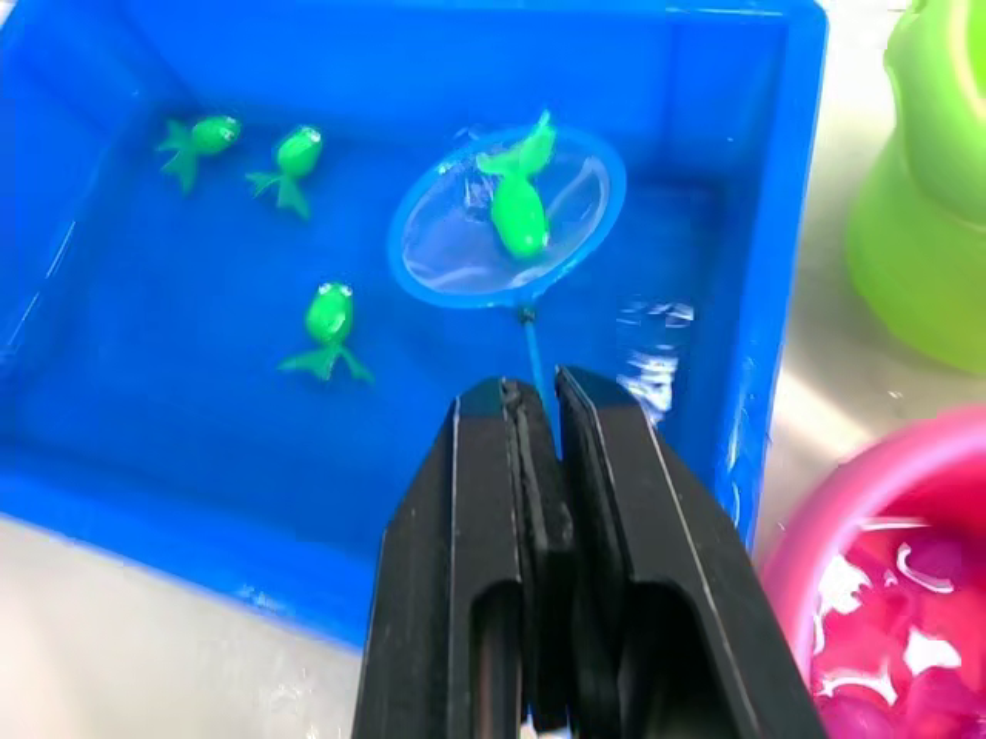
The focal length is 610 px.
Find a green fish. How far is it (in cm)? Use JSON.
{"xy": [213, 134], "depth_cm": 26.7}
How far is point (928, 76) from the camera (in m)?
0.140
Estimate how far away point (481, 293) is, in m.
0.178
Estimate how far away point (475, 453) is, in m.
0.068
